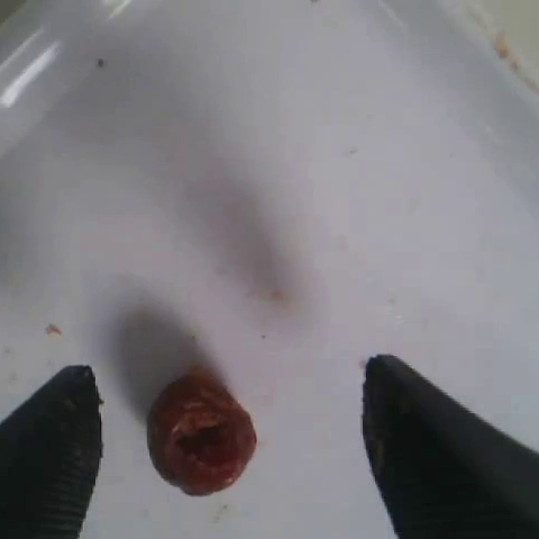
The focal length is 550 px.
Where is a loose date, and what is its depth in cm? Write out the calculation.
Location: (201, 437)
Edge pixels: (161, 392), (235, 482)
Apparent span = √((235 - 161)² + (482 - 392)²) = 117 px
Actual span ≈ 2.7 cm
Distance = focal length · actual span / apparent span = 550 · 2.7 / 117 = 12.7 cm
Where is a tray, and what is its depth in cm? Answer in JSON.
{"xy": [336, 156], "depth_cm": 14.0}
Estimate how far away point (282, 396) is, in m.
0.147
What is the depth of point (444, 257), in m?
0.141
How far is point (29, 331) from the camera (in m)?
0.149
